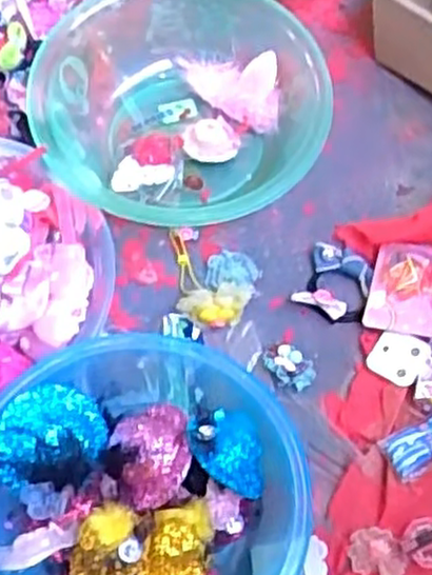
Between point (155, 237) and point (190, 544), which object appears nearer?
point (190, 544)

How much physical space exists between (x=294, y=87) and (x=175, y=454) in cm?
33.8

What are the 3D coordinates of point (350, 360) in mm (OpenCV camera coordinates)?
(107, 59, 616)

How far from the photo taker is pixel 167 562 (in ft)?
1.637

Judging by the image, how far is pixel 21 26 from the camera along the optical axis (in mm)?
737

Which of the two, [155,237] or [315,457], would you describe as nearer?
[315,457]

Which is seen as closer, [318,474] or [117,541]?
[117,541]

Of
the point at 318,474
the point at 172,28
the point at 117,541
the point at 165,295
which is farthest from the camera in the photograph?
the point at 172,28

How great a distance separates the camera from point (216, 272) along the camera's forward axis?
25.53 inches

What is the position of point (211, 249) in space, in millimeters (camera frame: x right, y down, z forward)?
(-3, -32, 670)

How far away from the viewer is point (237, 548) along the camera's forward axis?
22.00 inches

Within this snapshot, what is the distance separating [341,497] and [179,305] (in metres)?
0.195

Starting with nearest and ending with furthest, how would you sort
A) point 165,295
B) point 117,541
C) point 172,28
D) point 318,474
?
point 117,541 < point 318,474 < point 165,295 < point 172,28

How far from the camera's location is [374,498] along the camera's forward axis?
22.08 inches

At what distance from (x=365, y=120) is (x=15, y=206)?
0.320 metres

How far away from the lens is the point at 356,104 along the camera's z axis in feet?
2.350

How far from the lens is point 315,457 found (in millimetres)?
588

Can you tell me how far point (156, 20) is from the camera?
2.347 ft

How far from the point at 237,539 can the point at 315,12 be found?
49.8 cm

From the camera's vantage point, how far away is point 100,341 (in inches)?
21.42

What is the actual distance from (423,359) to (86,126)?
35.8 centimetres

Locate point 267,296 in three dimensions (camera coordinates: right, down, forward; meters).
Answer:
(0.043, 0.008, 0.646)

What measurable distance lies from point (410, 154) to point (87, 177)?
0.927 feet
